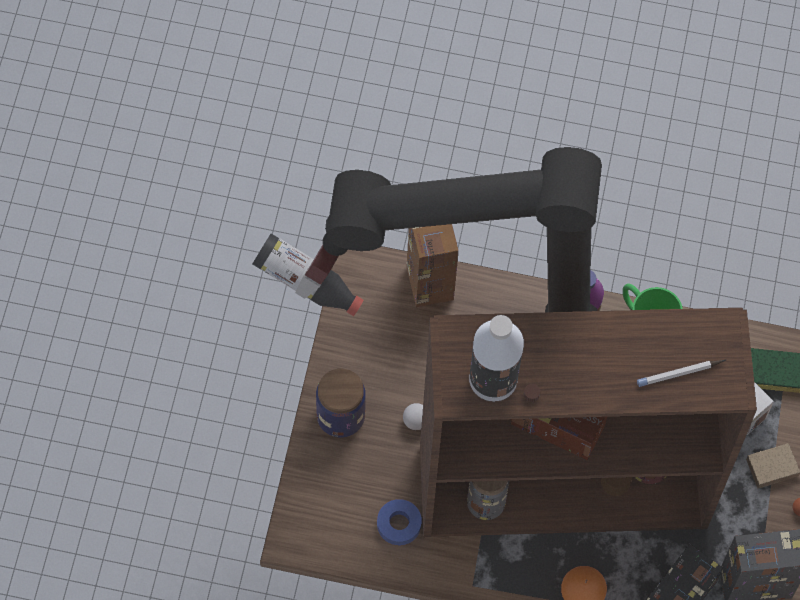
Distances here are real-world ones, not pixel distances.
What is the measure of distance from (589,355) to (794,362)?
0.656m

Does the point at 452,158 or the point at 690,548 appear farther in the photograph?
the point at 452,158

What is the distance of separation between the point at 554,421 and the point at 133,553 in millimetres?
1382

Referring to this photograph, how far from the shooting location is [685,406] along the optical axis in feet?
11.403

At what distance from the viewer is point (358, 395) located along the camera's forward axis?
390.7 centimetres

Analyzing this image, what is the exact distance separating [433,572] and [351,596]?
0.872 meters

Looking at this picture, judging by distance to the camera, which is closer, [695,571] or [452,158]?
[695,571]

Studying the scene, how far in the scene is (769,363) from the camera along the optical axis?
4.041m

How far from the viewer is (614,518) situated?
394.5cm

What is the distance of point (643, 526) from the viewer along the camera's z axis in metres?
3.940

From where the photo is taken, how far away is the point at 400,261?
162.55 inches

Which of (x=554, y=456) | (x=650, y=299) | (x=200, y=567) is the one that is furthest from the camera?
(x=200, y=567)

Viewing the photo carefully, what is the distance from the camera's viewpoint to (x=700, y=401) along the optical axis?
347.9cm

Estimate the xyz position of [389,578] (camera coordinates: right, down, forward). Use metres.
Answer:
(-0.016, 0.435, 3.910)

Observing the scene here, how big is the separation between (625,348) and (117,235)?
1796mm

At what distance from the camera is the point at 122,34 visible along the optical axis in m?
5.245

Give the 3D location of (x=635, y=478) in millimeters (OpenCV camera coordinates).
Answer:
(373, 283, 3972)
